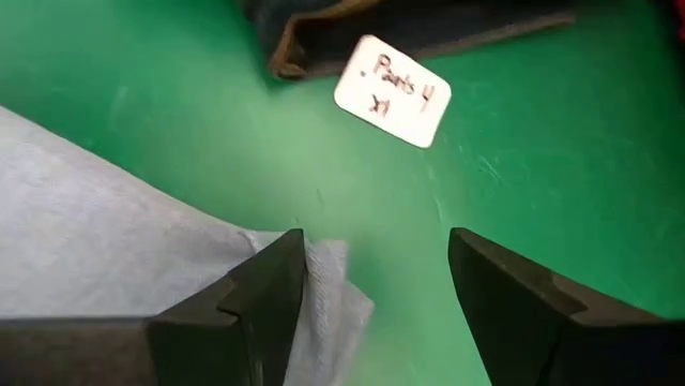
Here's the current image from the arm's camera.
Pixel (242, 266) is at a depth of 78 mm.
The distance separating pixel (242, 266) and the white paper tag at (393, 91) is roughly 111 mm.
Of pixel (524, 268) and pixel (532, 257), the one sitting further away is pixel (532, 257).
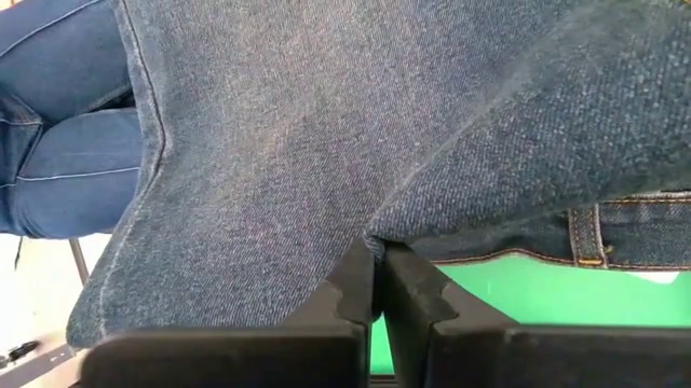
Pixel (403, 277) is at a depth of 74 mm.
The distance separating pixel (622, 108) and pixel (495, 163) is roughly 32 mm.
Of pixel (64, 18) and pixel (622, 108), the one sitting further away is pixel (64, 18).
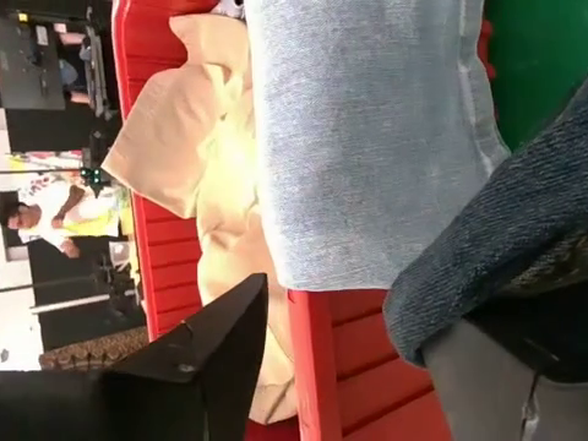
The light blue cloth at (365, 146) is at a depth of 176 mm.
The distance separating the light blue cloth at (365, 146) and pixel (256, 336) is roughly 119 mm.
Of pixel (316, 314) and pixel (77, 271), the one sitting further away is pixel (77, 271).
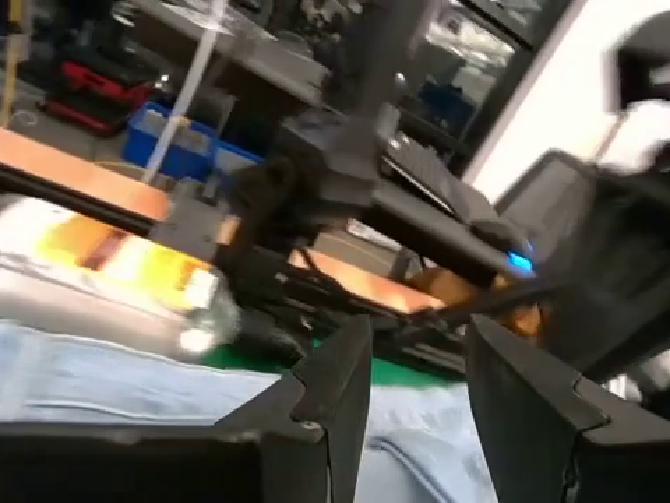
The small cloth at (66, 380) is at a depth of 198 mm.
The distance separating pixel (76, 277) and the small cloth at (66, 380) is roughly 83 mm.
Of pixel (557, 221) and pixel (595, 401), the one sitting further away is pixel (557, 221).
